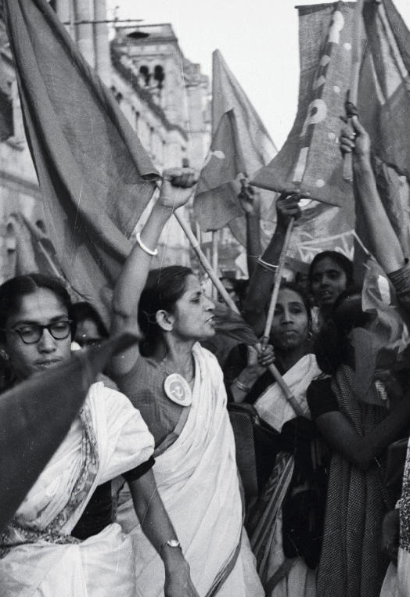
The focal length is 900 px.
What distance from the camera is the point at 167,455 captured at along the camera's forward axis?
8.95ft

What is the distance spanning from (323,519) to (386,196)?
109 centimetres

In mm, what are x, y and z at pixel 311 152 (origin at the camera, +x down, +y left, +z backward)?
(-460, -341, -2905)

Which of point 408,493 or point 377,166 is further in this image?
point 377,166

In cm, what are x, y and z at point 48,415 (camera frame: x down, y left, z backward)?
(31, 41, -235)

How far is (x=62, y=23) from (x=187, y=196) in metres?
0.65

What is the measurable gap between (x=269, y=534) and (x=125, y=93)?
1540 mm

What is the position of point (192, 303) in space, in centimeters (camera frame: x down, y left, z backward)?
(2, 4, -276)

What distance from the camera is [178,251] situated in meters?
3.13

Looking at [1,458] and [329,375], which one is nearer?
[1,458]

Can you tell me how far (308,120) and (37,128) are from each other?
843 millimetres

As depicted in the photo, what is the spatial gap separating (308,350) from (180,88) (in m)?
0.97

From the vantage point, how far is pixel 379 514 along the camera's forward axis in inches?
108

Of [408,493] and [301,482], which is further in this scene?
[301,482]

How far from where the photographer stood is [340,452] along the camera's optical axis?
2789 mm

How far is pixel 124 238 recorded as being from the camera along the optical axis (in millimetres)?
2813

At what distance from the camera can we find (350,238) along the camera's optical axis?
3.06m

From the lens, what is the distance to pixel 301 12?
2.82 metres

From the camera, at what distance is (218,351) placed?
306 cm

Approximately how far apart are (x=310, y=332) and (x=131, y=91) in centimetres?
101

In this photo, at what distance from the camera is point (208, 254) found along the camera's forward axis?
128 inches
